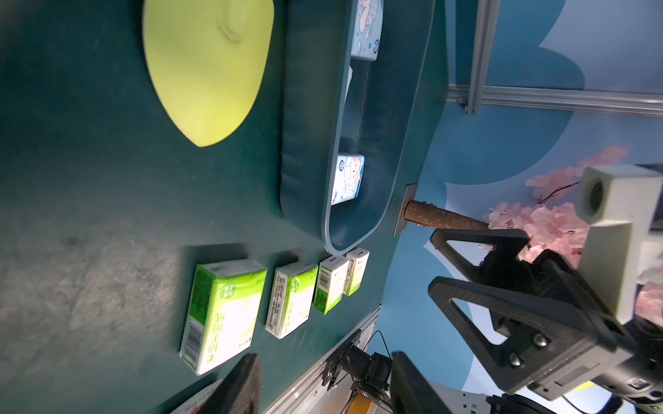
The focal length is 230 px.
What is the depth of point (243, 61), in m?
0.148
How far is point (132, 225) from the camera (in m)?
0.130
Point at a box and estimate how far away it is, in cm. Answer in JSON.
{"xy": [226, 292], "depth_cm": 17.1}
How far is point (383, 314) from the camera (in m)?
0.874
